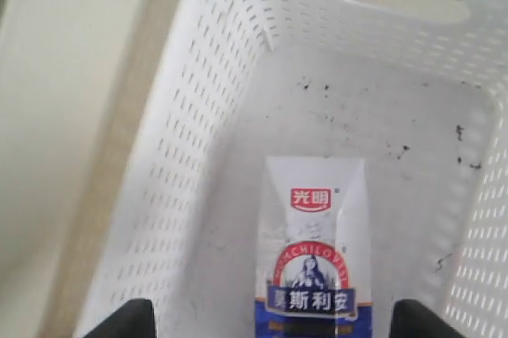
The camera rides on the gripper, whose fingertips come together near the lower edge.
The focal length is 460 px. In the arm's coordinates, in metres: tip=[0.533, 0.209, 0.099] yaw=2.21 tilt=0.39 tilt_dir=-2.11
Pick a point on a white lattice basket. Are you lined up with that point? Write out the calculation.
White lattice basket: at (460, 83)
Spot straight below the gripper: (297, 287)
Error right in the image ≈ 0.074 m
Error up in the image ≈ 0.097 m
Image right, in the arm's axes = (cos(yaw), sin(yaw)) = (cos(2.21), sin(2.21)) = (-0.597, 0.803)
Image up, in the arm's axes = (-sin(yaw), cos(yaw)) = (-0.803, -0.597)
Move = error right × image right + error up × image up = 0.074 × (-0.597, 0.803) + 0.097 × (-0.803, -0.597) = (-0.122, 0.002) m
New position = tip + move = (0.533, 0.209) + (-0.122, 0.002) = (0.411, 0.211) m
Distance to move = √((-0.122)² + 0.002²) = 0.122 m
Lined up (within 0.02 m)? 0.122 ≥ 0.02, so no
